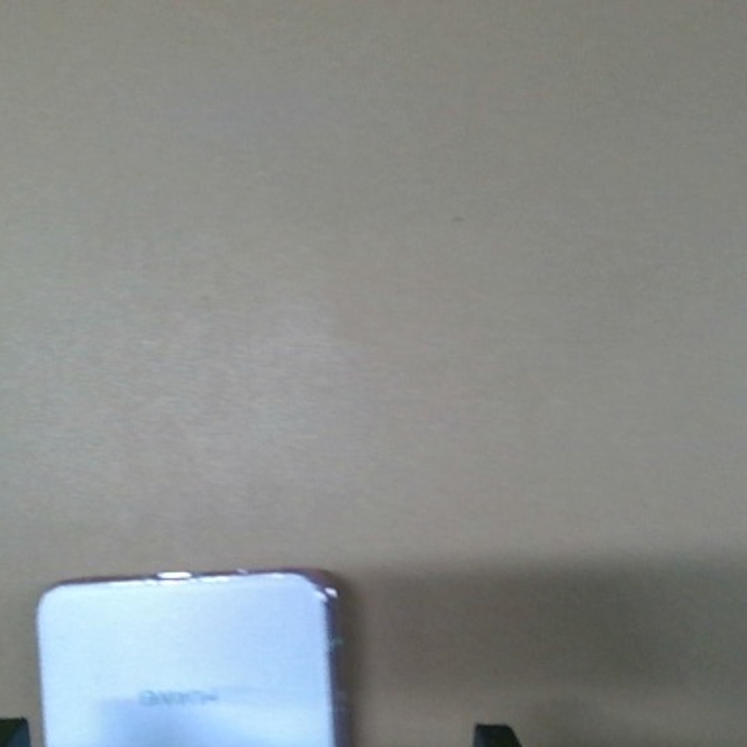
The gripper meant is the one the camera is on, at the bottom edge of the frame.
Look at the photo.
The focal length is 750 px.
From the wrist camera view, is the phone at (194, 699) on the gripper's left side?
Yes
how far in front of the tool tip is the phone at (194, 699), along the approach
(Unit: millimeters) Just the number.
15
